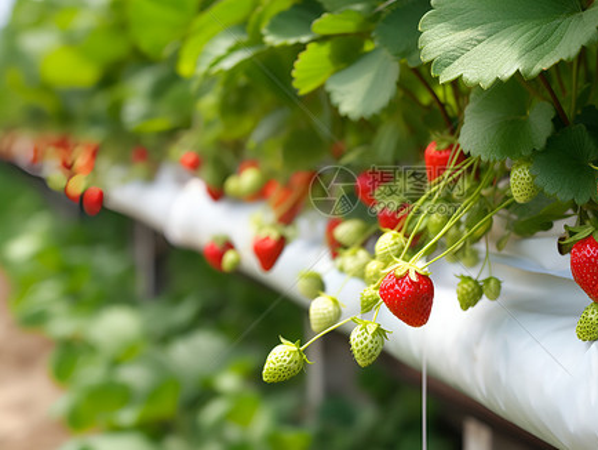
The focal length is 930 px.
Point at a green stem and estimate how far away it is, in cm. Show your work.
Pixel: (471, 231)
Edge pixels: (426, 265), (513, 198)
Apparent size = √((513 - 426)² + (265 - 198)²) = 110 px
True size ≈ 6.1 cm
Depth = focal length · true size / apparent size = 930 · 6.1 / 110 = 51.6 cm
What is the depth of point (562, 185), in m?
0.494
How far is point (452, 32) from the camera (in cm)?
48.0
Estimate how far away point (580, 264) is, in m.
0.499
